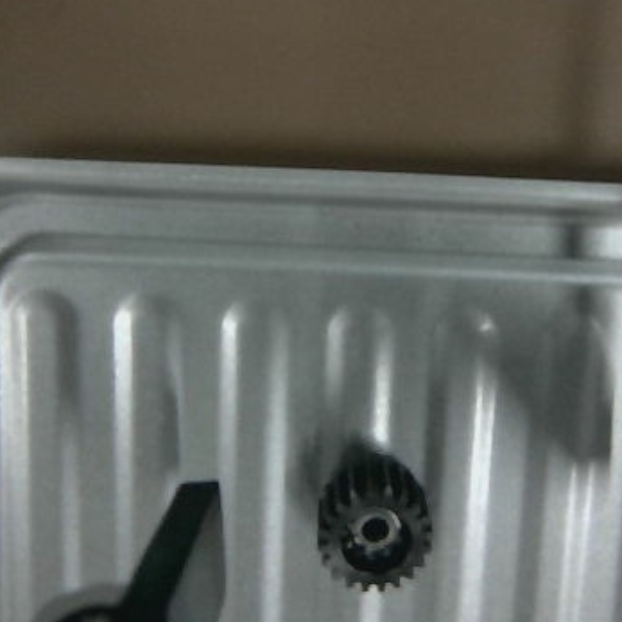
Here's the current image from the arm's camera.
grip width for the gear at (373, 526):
2.1 cm
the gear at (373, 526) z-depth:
15.7 cm
